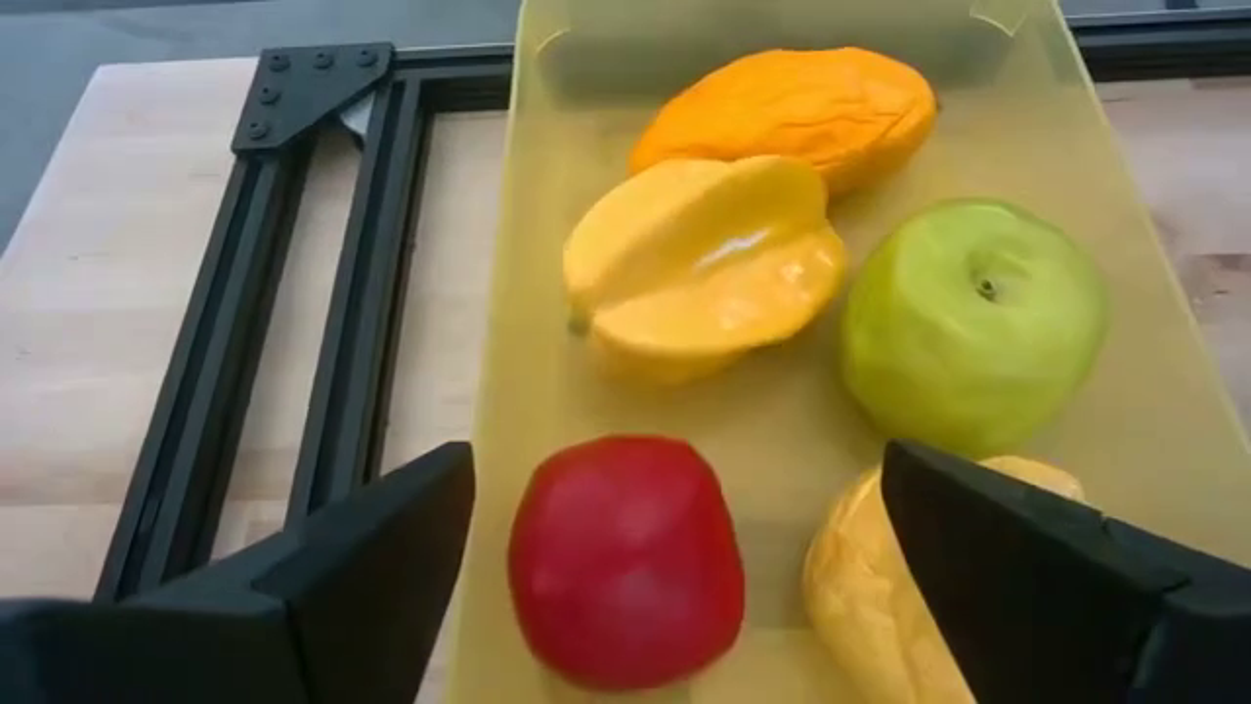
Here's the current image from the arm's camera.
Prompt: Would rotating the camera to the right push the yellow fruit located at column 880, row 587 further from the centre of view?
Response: no

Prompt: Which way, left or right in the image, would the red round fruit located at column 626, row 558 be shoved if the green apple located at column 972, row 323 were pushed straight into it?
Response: left

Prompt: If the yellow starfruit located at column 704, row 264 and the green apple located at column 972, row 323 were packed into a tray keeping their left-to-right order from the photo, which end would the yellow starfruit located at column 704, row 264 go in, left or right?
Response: left

